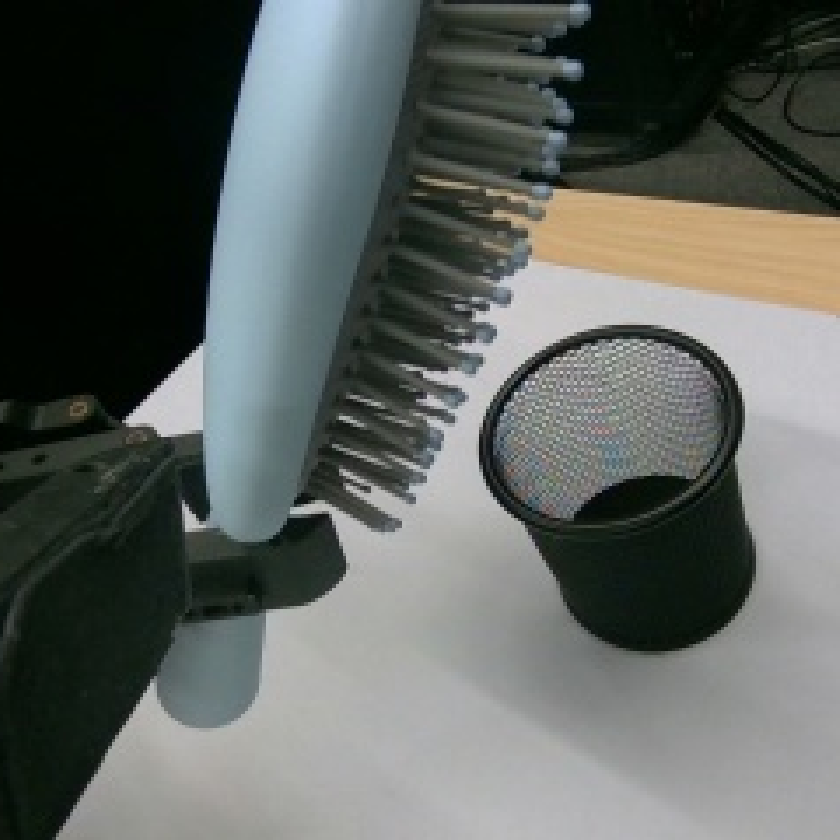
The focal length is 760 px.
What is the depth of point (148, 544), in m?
0.076
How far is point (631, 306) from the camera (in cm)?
43.4
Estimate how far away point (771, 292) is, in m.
0.434
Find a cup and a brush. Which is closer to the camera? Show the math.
Cup: at (610, 428), depth ~ 30.5 cm
Brush: at (355, 113), depth ~ 9.9 cm
Comparison: 9.9 < 30.5
Answer: brush
